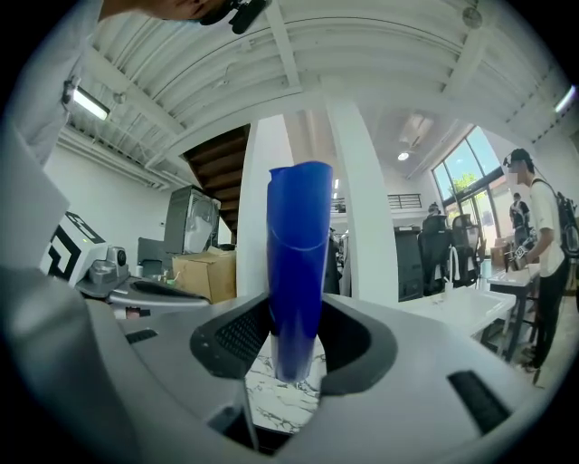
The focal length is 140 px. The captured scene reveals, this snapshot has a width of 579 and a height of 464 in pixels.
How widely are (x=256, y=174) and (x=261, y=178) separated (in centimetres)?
11.6

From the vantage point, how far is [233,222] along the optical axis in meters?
2.899

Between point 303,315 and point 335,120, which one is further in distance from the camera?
point 335,120

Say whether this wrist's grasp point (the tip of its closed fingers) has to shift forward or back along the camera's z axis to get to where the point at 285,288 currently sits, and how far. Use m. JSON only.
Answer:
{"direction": "back", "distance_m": 0.045}

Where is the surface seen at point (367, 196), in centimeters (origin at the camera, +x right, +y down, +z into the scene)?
(40.0, -17.2, 67.7)

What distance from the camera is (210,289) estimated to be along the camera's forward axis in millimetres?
804

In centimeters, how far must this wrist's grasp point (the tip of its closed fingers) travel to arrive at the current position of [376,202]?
73.7

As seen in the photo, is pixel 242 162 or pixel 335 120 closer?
pixel 335 120

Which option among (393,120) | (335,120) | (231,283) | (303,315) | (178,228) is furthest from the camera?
(393,120)

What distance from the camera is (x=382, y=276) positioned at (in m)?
0.587

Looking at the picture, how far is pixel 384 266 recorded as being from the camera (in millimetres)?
593

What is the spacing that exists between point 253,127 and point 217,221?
1351mm

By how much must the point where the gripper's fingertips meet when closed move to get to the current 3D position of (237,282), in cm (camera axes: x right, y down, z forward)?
(-43.9, 37.7, 89.3)

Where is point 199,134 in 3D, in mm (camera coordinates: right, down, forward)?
(-1239, -1230, 1380)

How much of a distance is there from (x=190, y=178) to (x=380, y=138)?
229.57 inches

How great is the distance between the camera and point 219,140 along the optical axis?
170.5 cm

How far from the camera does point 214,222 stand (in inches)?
70.57

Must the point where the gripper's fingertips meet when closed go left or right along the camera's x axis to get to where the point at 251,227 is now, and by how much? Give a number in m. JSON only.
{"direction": "left", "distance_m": 0.348}

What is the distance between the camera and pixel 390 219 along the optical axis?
2.055ft

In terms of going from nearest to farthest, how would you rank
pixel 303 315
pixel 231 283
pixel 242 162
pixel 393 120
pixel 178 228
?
pixel 303 315 < pixel 231 283 < pixel 178 228 < pixel 242 162 < pixel 393 120

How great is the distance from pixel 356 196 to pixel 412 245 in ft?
2.309

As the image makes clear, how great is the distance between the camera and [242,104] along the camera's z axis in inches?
44.47

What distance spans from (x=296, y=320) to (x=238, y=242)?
1.100 meters

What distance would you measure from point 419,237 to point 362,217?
87.4 centimetres

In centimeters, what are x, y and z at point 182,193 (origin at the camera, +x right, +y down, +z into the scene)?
(-143.4, -44.5, 144.9)

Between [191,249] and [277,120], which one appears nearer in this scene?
[191,249]

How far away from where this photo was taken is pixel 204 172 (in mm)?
2079
